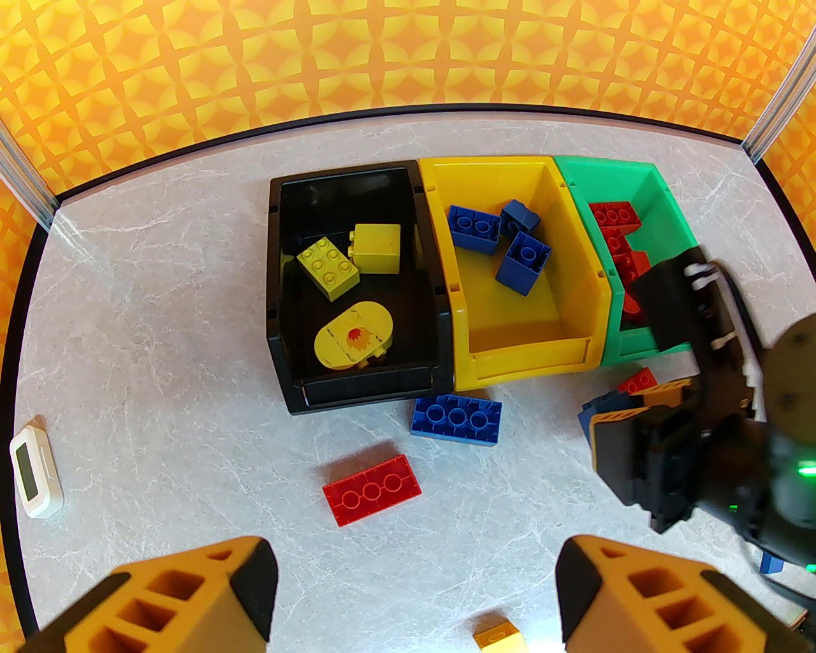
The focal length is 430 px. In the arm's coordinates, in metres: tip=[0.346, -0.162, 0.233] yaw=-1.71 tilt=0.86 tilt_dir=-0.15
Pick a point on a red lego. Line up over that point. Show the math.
Red lego: pixel (389, 484)
Going straight down, the gripper lands at: (382, 516)
Error right in the picture ≈ 0.006 m
Error up in the picture ≈ 0.023 m
Picture right, in the arm's axes = (cos(yaw), sin(yaw)) = (cos(-1.71), sin(-1.71)) = (-0.139, -0.990)
Picture up, in the arm's axes = (-sin(yaw), cos(yaw)) = (0.990, -0.139)
Move = error right × picture right + error up × picture up = 0.006 × (-0.139, -0.990) + 0.023 × (0.990, -0.139) = (0.022, -0.009) m
Goal = tip + move = (0.346, -0.162) + (0.022, -0.009) = (0.368, -0.171) m
Length of the move = √(0.022² + (-0.009)²) = 0.024 m
Lined up before moving (within 0.02 m)? 0.024 ≥ 0.02, so no
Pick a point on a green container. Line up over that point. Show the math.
Green container: pixel (593, 180)
Going straight down, the gripper lands at: (382, 516)
Error right in the picture ≈ 0.197 m
Error up in the picture ≈ 0.278 m
Picture right, in the arm's axes = (cos(yaw), sin(yaw)) = (cos(-1.71), sin(-1.71)) = (-0.139, -0.990)
Picture up, in the arm's axes = (-sin(yaw), cos(yaw)) = (0.990, -0.139)
Move = error right × picture right + error up × picture up = 0.197 × (-0.139, -0.990) + 0.278 × (0.990, -0.139) = (0.248, -0.234) m
Goal = tip + move = (0.346, -0.162) + (0.248, -0.234) = (0.594, -0.396) m
Length of the move = √(0.248² + (-0.234)²) = 0.341 m
Lined up before moving (within 0.02 m)? 0.341 ≥ 0.02, so no
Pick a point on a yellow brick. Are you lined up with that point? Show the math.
Yellow brick: pixel (375, 243)
Going straight down, the gripper lands at: (382, 516)
Error right in the picture ≈ -0.006 m
Error up in the picture ≈ 0.212 m
Picture right, in the arm's axes = (cos(yaw), sin(yaw)) = (cos(-1.71), sin(-1.71)) = (-0.139, -0.990)
Picture up, in the arm's axes = (-sin(yaw), cos(yaw)) = (0.990, -0.139)
Move = error right × picture right + error up × picture up = -0.006 × (-0.139, -0.990) + 0.212 × (0.990, -0.139) = (0.211, -0.024) m
Goal = tip + move = (0.346, -0.162) + (0.211, -0.024) = (0.557, -0.186) m
Length of the move = √(0.211² + (-0.024)²) = 0.212 m
Lined up (within 0.02 m)? 0.212 ≥ 0.02, so no
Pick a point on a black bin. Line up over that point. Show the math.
Black bin: pixel (315, 205)
Going straight down, the gripper lands at: (382, 516)
Error right in the picture ≈ -0.056 m
Error up in the picture ≈ 0.245 m
Picture right, in the arm's axes = (cos(yaw), sin(yaw)) = (cos(-1.71), sin(-1.71)) = (-0.139, -0.990)
Picture up, in the arm's axes = (-sin(yaw), cos(yaw)) = (0.990, -0.139)
Move = error right × picture right + error up × picture up = -0.056 × (-0.139, -0.990) + 0.245 × (0.990, -0.139) = (0.250, 0.021) m
Goal = tip + move = (0.346, -0.162) + (0.250, 0.021) = (0.596, -0.141) m
Length of the move = √(0.250² + 0.021²) = 0.251 m
Lined up before moving (within 0.02 m)? 0.251 ≥ 0.02, so no
